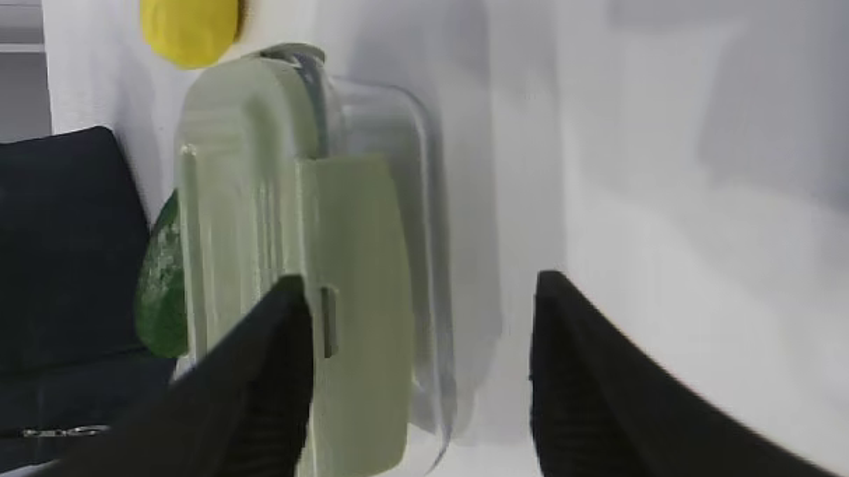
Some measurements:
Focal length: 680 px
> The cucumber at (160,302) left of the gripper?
Yes
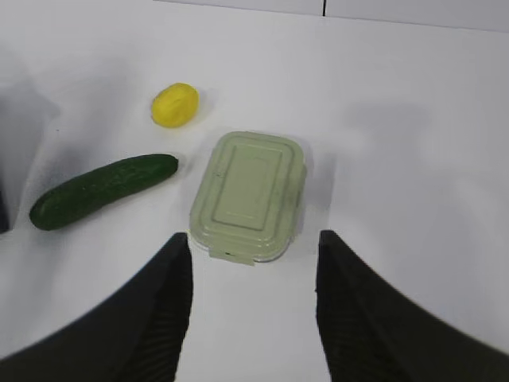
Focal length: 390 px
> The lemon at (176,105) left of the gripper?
Yes
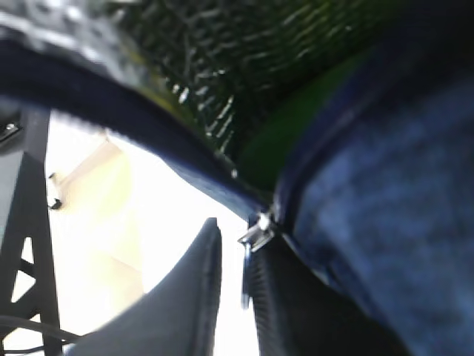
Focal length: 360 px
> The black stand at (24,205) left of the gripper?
Yes
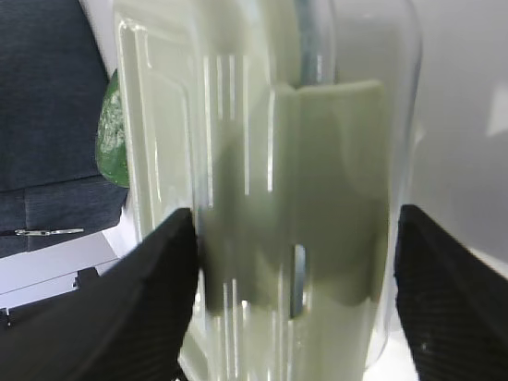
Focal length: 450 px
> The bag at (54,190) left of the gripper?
Yes
